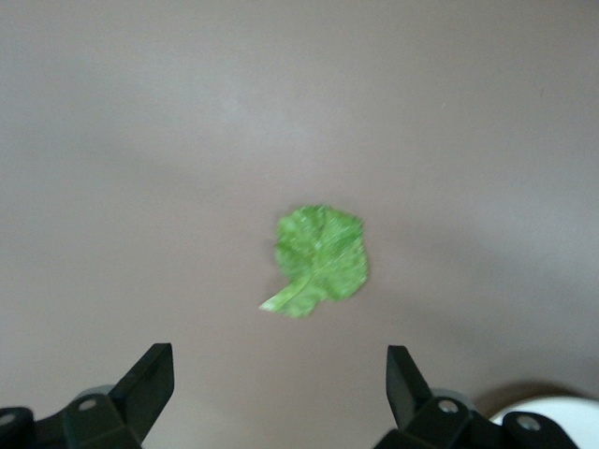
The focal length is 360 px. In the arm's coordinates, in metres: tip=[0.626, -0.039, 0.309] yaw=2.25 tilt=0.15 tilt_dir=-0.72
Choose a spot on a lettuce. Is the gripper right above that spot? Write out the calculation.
Lettuce: at (320, 258)
Where the gripper would land: (330, 250)
Error right in the image ≈ -0.013 m
Error up in the image ≈ -0.010 m
Image right, in the arm's axes = (cos(yaw), sin(yaw)) = (cos(2.25), sin(2.25)) = (-0.628, 0.778)
Image up, in the arm's axes = (-sin(yaw), cos(yaw)) = (-0.778, -0.628)
Move = error right × image right + error up × image up = -0.013 × (-0.628, 0.778) + (-0.010) × (-0.778, -0.628) = (0.016, -0.004) m
Goal = tip + move = (0.626, -0.039) + (0.016, -0.004) = (0.642, -0.043) m
Length of the move = √(0.016² + (-0.004)²) = 0.016 m
Lined up (within 0.02 m)? 0.016 < 0.02, so yes
